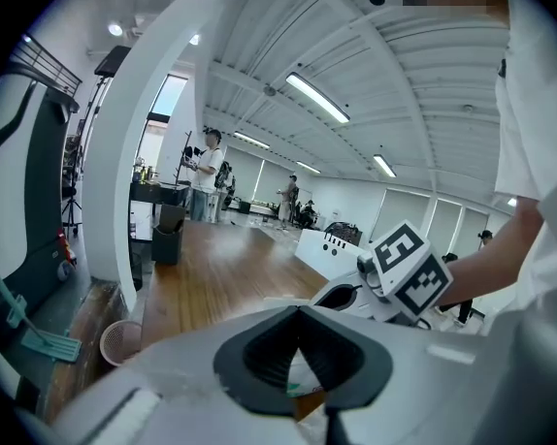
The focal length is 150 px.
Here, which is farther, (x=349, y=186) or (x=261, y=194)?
(x=261, y=194)

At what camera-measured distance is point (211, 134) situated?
182.3 cm

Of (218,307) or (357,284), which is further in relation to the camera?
(218,307)

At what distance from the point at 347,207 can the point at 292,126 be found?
2.980 metres

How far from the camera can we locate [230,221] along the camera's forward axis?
400.8 cm

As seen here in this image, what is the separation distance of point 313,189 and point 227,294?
196.87 inches

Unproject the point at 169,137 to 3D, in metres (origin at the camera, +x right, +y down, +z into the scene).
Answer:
(-3.644, -2.838, 3.970)

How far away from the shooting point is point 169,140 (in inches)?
157.55

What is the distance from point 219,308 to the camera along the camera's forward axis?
0.932 feet

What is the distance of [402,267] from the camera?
104 millimetres

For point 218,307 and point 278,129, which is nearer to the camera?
point 218,307

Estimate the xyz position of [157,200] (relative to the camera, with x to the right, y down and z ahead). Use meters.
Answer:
(-1.030, -0.199, 1.075)

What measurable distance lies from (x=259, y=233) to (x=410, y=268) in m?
0.914

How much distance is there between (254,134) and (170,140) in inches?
113.40

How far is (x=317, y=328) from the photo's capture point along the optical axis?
7.5 centimetres

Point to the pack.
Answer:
(304,372)

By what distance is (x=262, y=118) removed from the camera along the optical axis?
10.956 ft

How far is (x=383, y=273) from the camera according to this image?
121 millimetres
